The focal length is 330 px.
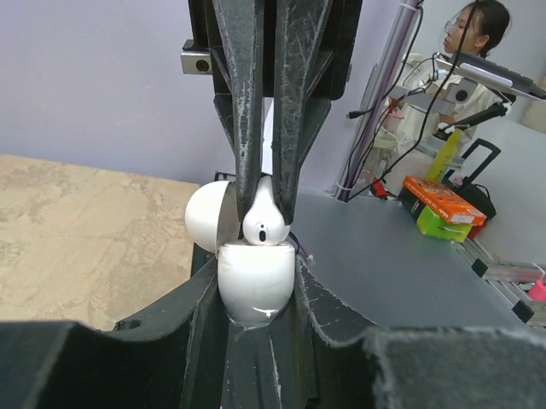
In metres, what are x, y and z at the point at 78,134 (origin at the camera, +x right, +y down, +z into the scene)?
(-0.404, -0.147, 0.664)

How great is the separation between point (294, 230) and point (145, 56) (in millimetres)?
428

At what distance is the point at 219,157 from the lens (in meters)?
0.736

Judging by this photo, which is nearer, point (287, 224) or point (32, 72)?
point (287, 224)

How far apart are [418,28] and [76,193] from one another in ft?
2.238

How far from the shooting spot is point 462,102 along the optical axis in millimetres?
702

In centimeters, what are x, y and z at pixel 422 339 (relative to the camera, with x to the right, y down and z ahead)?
(1.4, 1.3, 3.3)

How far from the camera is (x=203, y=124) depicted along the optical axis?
694 millimetres

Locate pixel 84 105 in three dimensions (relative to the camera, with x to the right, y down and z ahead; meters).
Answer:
(-0.378, -0.198, 0.640)

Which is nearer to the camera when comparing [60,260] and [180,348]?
[180,348]

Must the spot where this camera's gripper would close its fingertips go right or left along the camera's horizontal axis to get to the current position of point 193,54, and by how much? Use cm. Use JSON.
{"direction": "left", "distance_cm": 3.1}

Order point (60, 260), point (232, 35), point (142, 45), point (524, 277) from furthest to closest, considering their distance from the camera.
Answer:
point (524, 277) → point (142, 45) → point (60, 260) → point (232, 35)

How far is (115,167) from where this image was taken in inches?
27.96

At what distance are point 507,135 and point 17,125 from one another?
2.718m

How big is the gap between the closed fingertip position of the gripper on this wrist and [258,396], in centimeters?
25.3

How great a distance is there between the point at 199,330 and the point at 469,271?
0.713m

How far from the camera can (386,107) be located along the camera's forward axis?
2.324 feet

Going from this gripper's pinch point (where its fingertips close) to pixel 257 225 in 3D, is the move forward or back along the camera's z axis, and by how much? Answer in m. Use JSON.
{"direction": "back", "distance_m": 0.046}

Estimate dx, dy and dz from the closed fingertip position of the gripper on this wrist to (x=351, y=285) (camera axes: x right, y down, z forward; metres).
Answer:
(0.124, 0.100, 0.381)

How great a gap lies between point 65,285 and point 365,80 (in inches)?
25.28

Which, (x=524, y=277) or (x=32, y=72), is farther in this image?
(x=524, y=277)

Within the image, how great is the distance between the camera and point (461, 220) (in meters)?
0.707

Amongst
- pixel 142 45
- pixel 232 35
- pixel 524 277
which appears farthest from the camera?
pixel 524 277

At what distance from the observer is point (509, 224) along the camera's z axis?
2209mm

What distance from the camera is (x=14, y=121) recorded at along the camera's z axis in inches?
25.02

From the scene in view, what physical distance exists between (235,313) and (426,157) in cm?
87.5

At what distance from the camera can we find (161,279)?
0.448 m
